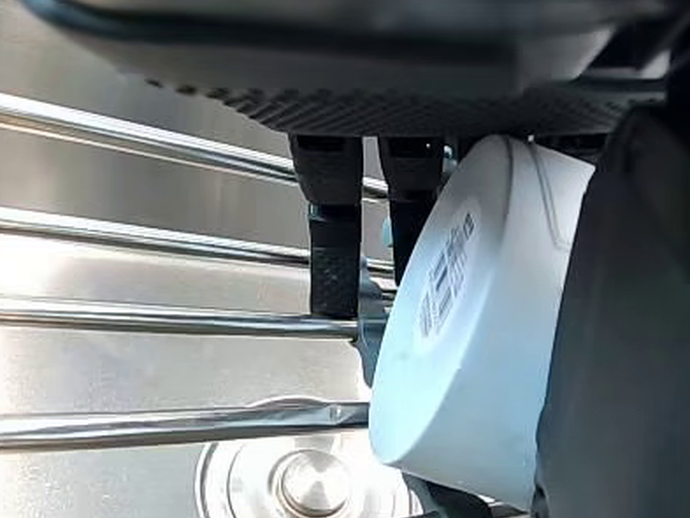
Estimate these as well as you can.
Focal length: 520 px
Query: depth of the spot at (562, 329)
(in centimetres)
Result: 5.8
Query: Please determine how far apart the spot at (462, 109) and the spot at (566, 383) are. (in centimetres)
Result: 4.1
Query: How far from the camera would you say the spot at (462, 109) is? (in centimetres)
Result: 7.5
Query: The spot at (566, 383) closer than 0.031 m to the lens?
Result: No
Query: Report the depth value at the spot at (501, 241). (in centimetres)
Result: 7.4
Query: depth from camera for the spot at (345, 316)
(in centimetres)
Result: 15.3
